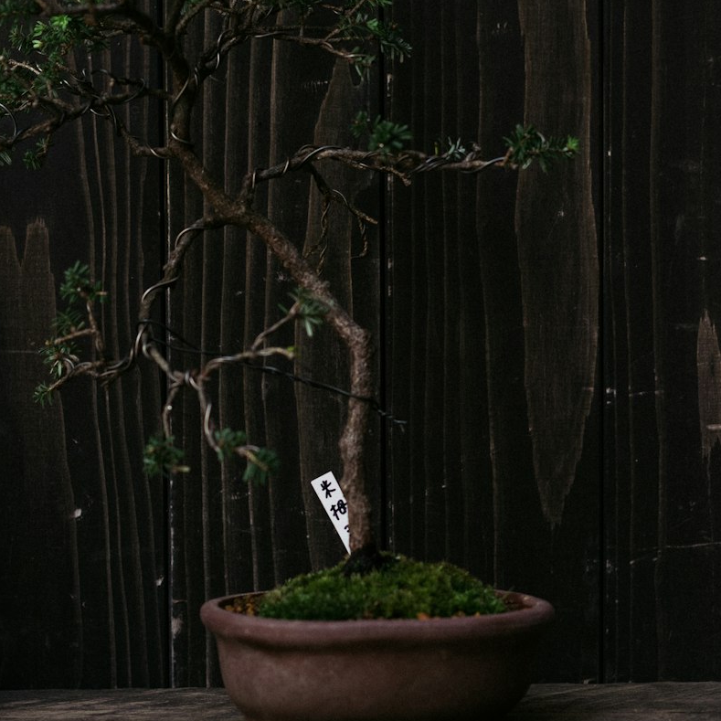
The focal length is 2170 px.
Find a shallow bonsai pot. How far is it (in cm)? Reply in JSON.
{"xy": [377, 668], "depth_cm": 120.1}
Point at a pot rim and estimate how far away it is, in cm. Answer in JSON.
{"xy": [375, 628], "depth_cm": 119.4}
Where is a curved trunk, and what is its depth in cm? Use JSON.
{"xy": [332, 318], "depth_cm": 125.8}
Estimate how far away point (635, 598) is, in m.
1.405
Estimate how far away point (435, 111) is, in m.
1.409
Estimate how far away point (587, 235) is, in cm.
140.6
